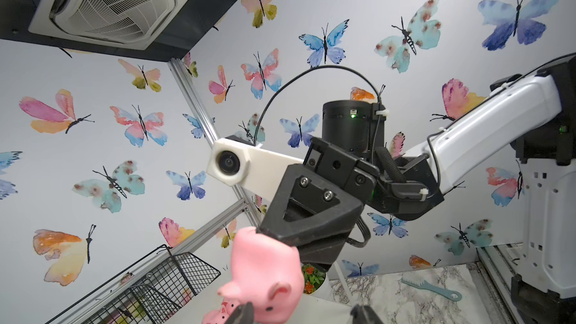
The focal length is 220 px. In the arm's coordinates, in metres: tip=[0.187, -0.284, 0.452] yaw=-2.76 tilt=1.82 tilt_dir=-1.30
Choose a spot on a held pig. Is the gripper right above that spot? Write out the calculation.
Held pig: at (266, 282)
Going straight down, the gripper lands at: (300, 312)
Gap right in the image ≈ -0.007 m
Gap up in the image ≈ -0.002 m
Image right, in the arm's axes = (cos(yaw), sin(yaw)) = (cos(-2.76), sin(-2.76)) = (-0.928, -0.372)
Image up, in the arm's axes = (-sin(yaw), cos(yaw)) = (0.372, -0.928)
Move = gap right * image right + gap up * image up = -0.007 * (-0.928, -0.372) + (-0.002) * (0.372, -0.928) = (0.006, 0.004) m
Goal = tip + move = (0.187, -0.284) + (0.006, 0.004) = (0.193, -0.280) m
Length of the move = sqrt(0.006^2 + 0.004^2) = 0.007 m
Lined up (within 0.02 m)? 0.007 < 0.02, so yes
